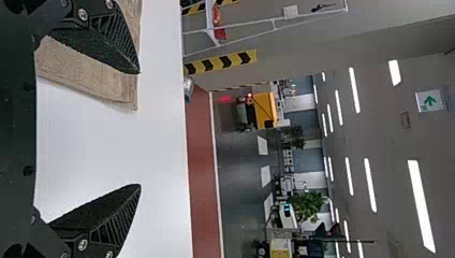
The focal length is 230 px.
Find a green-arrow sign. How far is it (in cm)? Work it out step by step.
Pixel: (429, 100)
Edge pixels: (428, 90), (431, 111)
Apparent span = √((431 − 428)² + (111 − 90)²) = 21 px
Physical span ≈ 23.6 cm
Depth = focal length × physical span / apparent span = 230 × 23.6 / 21 = 258.5 cm
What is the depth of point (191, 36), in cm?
237.0
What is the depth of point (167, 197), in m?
0.48
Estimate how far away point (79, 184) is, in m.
0.29
